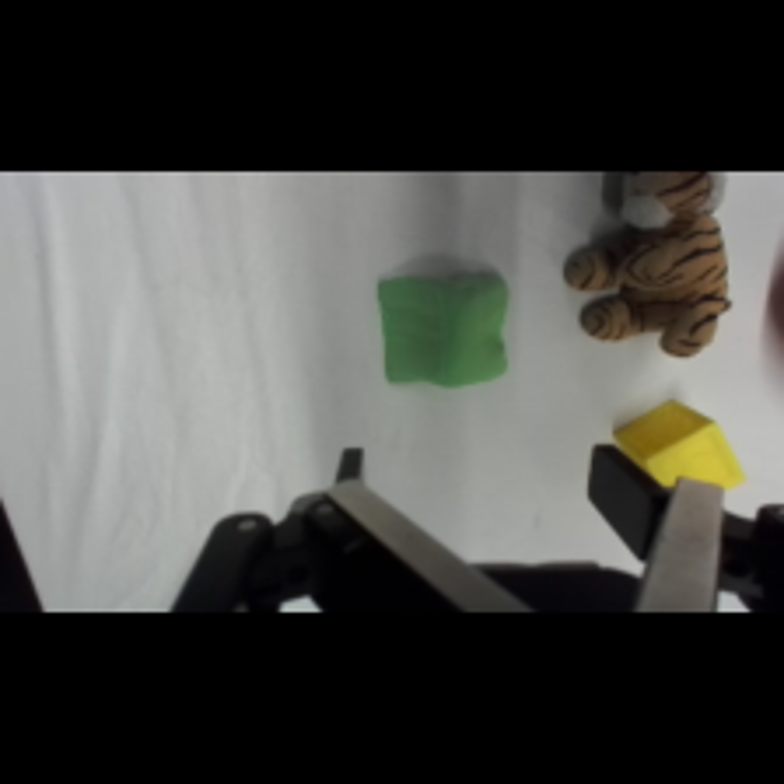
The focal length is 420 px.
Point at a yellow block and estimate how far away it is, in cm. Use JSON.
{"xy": [680, 446], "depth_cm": 30.4}
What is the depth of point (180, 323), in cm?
34.2
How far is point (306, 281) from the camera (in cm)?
32.9
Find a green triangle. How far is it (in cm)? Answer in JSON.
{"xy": [442, 327], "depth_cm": 29.3}
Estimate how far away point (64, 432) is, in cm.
37.3
